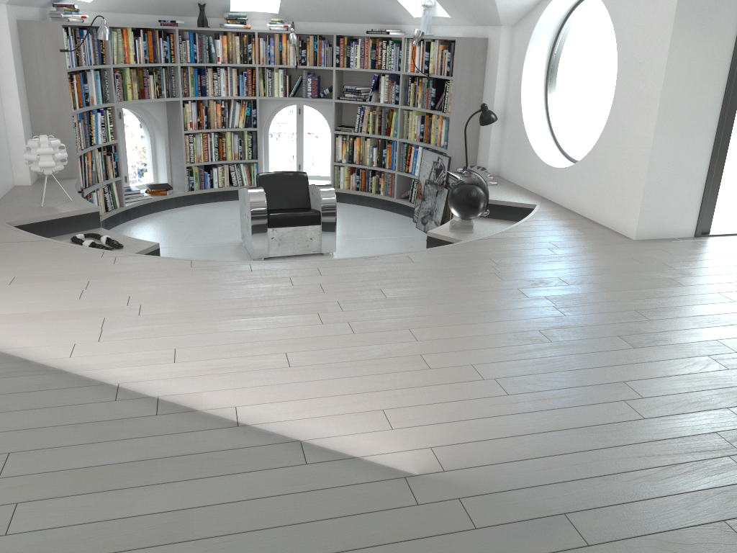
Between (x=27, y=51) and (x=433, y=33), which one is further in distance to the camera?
(x=433, y=33)

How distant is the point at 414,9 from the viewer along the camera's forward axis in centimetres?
722

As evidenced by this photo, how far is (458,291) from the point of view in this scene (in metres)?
3.57

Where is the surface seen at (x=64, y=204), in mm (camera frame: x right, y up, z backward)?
(-2397, 419, -5028)

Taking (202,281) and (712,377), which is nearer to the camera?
(712,377)

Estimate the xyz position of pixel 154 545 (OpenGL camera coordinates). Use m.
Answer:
(-0.59, -0.79, -1.74)

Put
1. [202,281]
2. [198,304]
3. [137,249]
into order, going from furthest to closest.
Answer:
1. [137,249]
2. [202,281]
3. [198,304]

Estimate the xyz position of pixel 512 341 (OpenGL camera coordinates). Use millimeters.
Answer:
(680, -397, -3006)

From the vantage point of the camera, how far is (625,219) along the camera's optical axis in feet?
15.6

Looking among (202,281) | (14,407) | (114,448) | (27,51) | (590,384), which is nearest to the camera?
(114,448)

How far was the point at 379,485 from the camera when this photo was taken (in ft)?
6.59

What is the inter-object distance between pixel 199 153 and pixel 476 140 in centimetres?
330

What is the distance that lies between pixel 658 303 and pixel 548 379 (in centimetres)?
122

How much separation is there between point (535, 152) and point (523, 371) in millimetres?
3643

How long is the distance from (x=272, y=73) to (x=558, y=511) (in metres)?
6.82

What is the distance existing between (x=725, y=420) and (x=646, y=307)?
1.09 meters

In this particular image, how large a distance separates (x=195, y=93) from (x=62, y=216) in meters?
3.17

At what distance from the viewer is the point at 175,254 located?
19.9ft

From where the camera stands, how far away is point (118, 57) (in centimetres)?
666

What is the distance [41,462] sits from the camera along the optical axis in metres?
2.05

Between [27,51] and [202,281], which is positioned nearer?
[202,281]

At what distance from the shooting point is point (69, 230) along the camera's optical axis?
4.87 metres

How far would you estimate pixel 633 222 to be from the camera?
4651 mm
